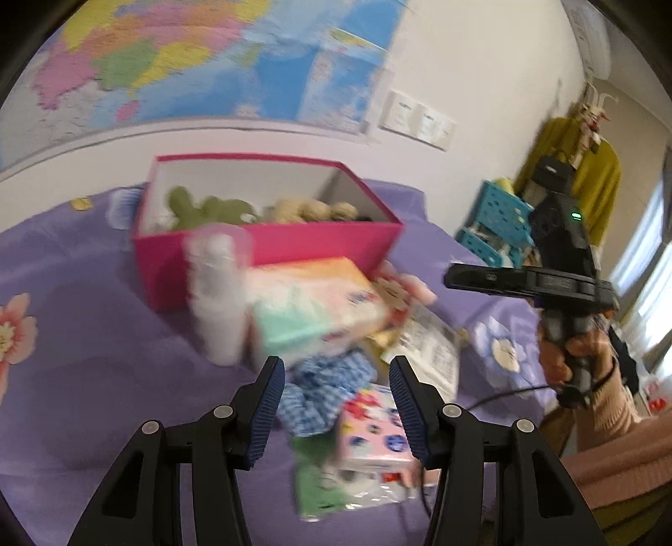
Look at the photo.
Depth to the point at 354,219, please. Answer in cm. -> 35.1
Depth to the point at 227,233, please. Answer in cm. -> 15.6
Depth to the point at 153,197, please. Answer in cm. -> 22.7
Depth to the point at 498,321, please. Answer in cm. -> 37.2
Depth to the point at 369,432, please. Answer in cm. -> 16.4
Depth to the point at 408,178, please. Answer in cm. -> 59.2
